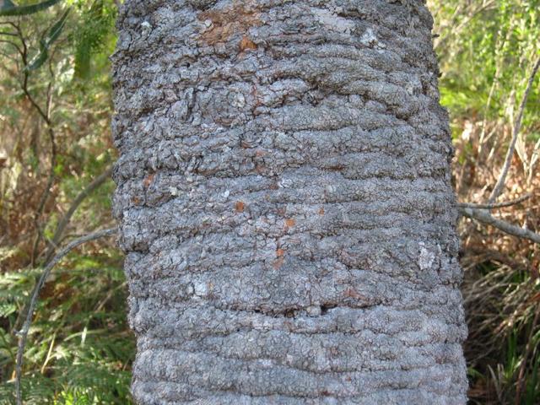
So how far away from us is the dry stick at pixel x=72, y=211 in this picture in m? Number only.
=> 1.318
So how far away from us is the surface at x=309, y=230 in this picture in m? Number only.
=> 0.709
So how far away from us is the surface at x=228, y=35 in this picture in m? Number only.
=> 0.724
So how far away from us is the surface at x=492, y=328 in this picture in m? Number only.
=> 1.298
